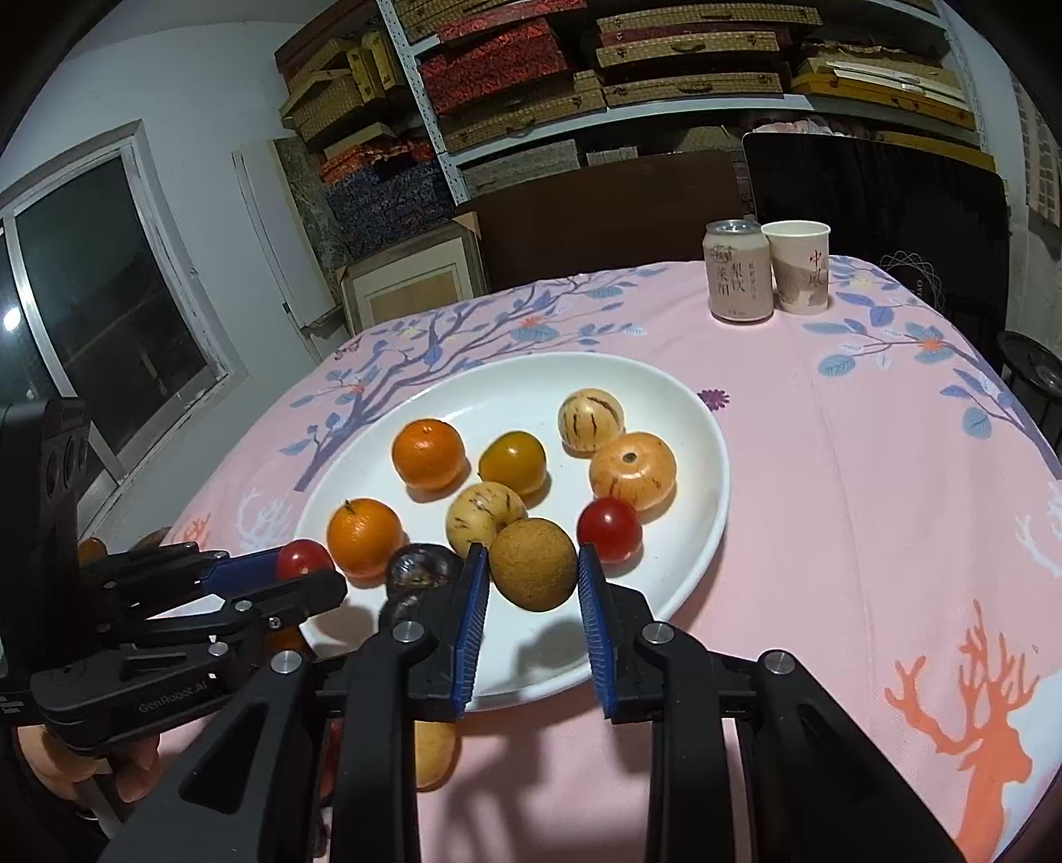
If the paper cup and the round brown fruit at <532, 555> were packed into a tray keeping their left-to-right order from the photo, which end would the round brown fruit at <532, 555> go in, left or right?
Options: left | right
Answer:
left
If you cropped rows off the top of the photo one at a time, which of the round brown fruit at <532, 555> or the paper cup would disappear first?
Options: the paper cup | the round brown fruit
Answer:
the paper cup
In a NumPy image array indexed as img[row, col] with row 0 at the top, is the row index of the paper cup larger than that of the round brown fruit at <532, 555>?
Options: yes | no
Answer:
no
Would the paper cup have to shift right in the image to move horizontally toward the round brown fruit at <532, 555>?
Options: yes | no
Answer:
no
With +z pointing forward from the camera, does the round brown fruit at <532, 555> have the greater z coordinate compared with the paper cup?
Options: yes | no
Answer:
no
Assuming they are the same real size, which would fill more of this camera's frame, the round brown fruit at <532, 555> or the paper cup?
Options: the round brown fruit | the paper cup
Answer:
the round brown fruit
